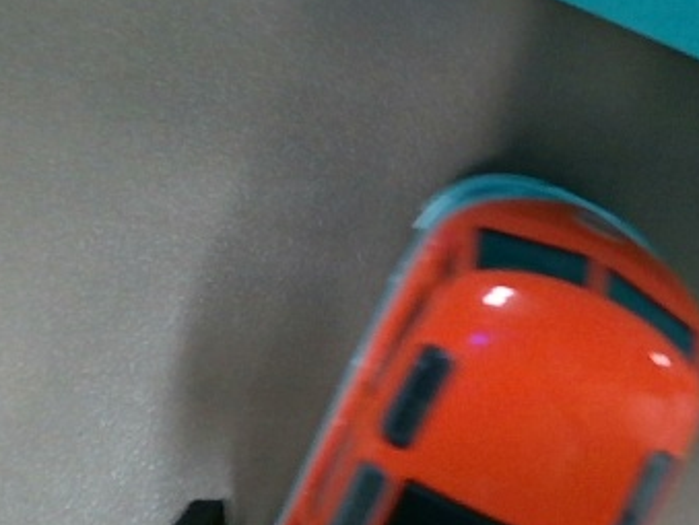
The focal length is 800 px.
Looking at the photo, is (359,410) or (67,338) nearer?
(359,410)

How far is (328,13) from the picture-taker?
0.152 meters

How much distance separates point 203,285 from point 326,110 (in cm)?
4.2

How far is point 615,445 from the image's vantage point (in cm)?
9.9

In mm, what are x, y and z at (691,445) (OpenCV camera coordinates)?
(71, 38, 158)

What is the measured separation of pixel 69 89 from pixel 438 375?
9.8 centimetres

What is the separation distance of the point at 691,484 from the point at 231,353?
0.098 metres

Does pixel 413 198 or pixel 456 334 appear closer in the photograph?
pixel 456 334

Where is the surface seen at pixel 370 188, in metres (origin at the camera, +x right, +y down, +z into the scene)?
(0.004, -0.014, 0.156)

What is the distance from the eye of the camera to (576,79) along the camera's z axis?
0.150 meters

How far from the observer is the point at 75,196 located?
0.161m

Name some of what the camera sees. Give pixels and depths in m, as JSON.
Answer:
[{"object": "bus", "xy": [518, 451], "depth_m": 0.100}]

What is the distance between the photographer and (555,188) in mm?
148

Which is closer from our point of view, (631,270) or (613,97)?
(631,270)

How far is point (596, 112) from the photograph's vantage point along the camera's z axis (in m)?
0.150

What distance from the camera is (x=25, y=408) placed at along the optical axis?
168mm

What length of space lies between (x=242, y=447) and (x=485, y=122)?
0.267 feet

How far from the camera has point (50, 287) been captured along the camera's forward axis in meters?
0.164
